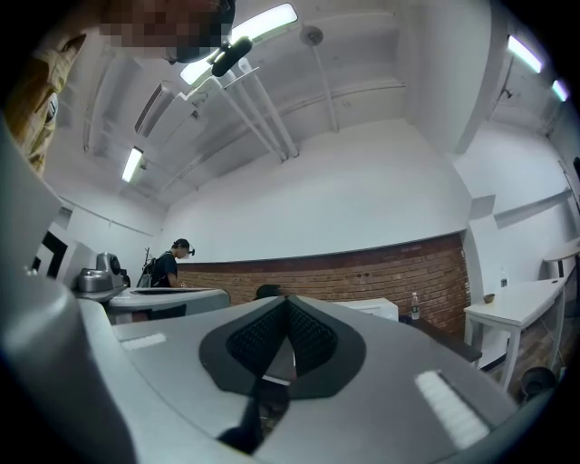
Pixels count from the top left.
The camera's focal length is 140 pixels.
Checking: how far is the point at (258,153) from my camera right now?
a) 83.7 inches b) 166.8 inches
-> a)
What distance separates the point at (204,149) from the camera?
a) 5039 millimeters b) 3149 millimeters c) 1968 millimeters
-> c)
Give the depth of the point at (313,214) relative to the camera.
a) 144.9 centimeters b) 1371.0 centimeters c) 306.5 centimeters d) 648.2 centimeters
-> a)
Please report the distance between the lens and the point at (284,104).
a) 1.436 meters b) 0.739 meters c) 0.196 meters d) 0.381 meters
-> a)
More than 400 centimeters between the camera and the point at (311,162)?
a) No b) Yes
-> a)
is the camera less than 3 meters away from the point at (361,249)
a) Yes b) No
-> a)
